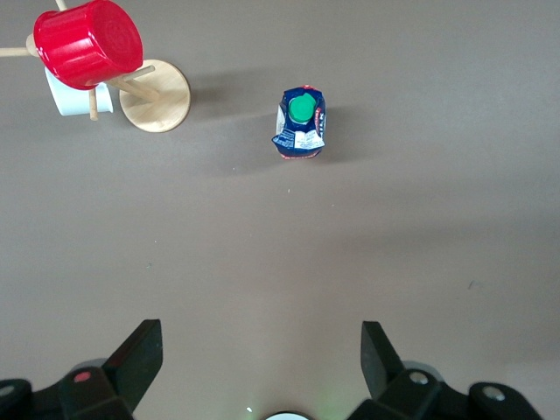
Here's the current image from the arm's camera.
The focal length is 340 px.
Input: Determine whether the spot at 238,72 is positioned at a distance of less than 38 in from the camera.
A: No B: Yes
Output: B
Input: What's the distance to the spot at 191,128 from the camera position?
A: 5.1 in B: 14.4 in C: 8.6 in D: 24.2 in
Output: D
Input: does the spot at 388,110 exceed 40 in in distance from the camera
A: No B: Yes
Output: A
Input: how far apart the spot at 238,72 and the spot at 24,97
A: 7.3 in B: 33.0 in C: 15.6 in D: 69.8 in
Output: C
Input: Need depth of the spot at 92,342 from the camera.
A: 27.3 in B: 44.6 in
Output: A
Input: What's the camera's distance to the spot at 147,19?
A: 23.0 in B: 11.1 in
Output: A
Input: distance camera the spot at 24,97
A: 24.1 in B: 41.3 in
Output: A
